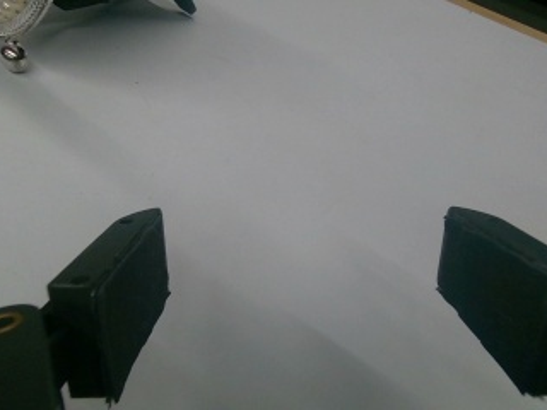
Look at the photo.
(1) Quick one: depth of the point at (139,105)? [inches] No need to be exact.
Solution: 7 inches
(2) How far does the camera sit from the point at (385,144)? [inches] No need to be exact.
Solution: 8 inches
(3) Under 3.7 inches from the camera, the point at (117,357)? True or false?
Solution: true
